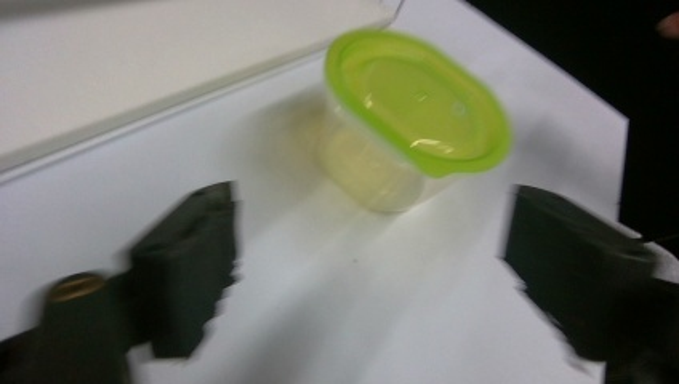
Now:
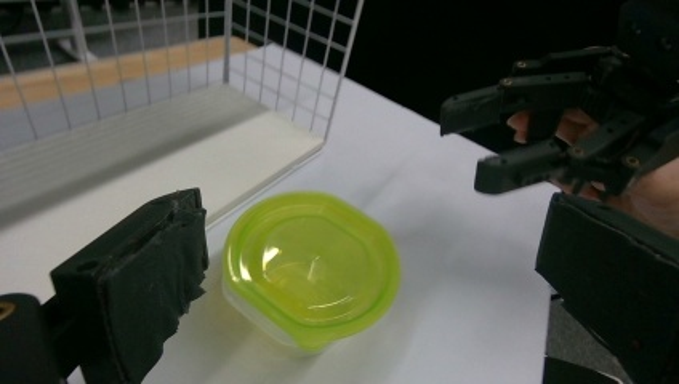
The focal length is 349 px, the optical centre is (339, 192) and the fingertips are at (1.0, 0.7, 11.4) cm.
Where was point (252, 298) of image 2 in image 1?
[361, 113]
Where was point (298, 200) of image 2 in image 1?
[396, 41]
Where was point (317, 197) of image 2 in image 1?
[417, 44]
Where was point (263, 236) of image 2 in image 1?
[362, 66]
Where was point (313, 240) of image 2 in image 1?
[414, 84]
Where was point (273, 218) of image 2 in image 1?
[371, 51]
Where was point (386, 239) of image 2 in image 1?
[491, 100]
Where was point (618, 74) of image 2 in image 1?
out of view
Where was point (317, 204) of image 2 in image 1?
[417, 50]
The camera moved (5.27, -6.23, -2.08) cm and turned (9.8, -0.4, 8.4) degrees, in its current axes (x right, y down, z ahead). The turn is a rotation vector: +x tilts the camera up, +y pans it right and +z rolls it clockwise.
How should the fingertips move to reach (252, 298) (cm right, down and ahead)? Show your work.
Match in image 1: (361, 113)
Lens distortion: small
Without the rotation = (361, 113) rotated by (-9.8, 0.4, -8.4) degrees = (356, 171)
Shift in y = 171 - 298 = -127 px
Pixels from centre = 171 - 192 = -21 px
Depth = (focal length * move down - pixels from centre * move ahead) / shift = (349 * (-6.23) - (-21) * (-2.08)) / (-127) = (-2174.27 - 43.68) / (-127) = -2217.95 / (-127) = 17.5 cm
Right of the camera = (x - centre x) * depth / focal length = (252 - 339) * 17.5 / 349 = -4.4 cm
Down from the camera = (y - centre y) * depth / focal length = (298 - 192) * 17.5 / 349 = 5.3 cm
From the fingertips = (right, down, depth) - fingertips = (-4.4, 5.3, 17.5) - (1.0, 0.7, 11.4) = (-5.4, 4.6, 6.1) cm
Would the fingertips close on that exact spot? no
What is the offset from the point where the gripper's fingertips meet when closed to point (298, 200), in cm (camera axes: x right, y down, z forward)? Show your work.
Match in image 1: (396, 41)
Lens distortion: small
Without the rotation = (396, 41) rotated by (-9.8, 0.4, -8.4) degrees = (378, 101)
Shift in y = 101 - 200 = -99 px
Pixels from centre = 101 - 192 = -91 px
Depth = (focal length * move down - pixels from centre * move ahead) / shift = (349 * (-6.23) - (-91) * (-2.08)) / (-99) = (-2174.27 - 189.28) / (-99) = -2363.55 / (-99) = 23.9 cm
Right of the camera = (x - centre x) * depth / focal length = (298 - 339) * 23.9 / 349 = -2.8 cm
Down from the camera = (y - centre y) * depth / focal length = (200 - 192) * 23.9 / 349 = 0.5 cm
From the fingertips = (right, down, depth) - fingertips = (-2.8, 0.5, 23.9) - (1.0, 0.7, 11.4) = (-3.8, -0.2, 12.5) cm
Would the fingertips close on that exact spot? no
